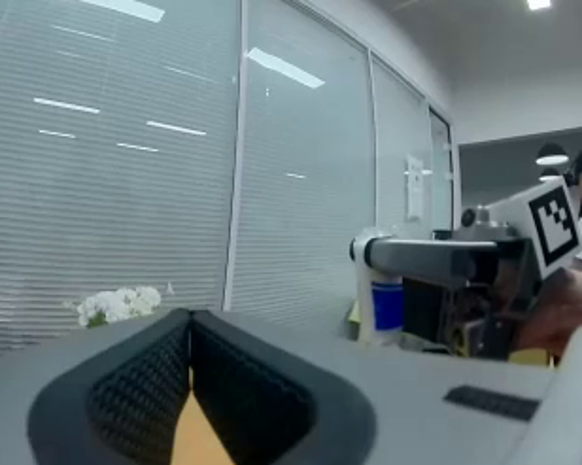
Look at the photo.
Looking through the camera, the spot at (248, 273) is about 118.6 centimeters away.
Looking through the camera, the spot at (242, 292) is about 117.7 centimeters away.
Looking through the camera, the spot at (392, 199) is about 208.1 centimeters away.
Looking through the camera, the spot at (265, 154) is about 119.4 centimeters away.
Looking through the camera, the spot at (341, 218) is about 162.7 centimeters away.
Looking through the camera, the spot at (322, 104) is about 147.0 centimeters away.
